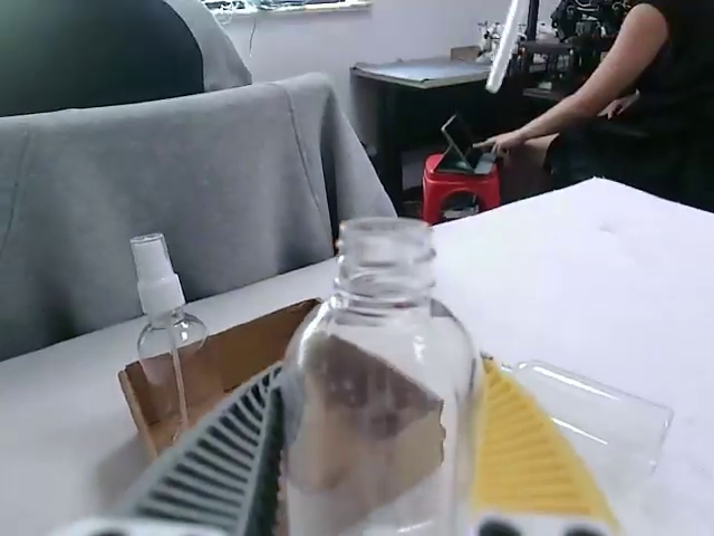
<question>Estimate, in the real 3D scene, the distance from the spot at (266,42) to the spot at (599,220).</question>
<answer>56.0 in</answer>
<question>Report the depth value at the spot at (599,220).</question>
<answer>23.3 in</answer>
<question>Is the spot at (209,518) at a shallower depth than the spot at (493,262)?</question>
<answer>yes</answer>
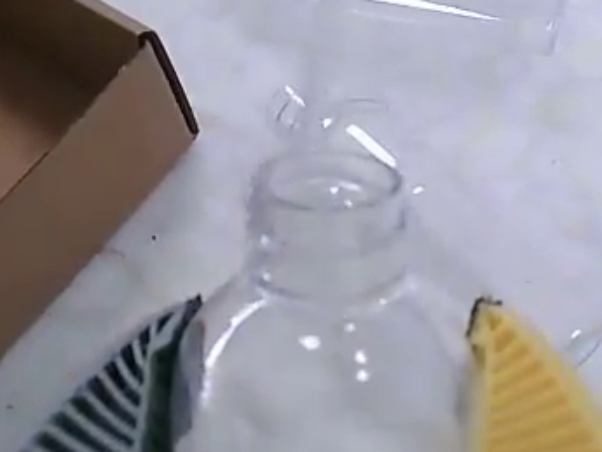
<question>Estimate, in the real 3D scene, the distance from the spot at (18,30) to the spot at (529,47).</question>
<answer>7.0 in</answer>
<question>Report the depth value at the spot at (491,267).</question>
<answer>9.1 in</answer>
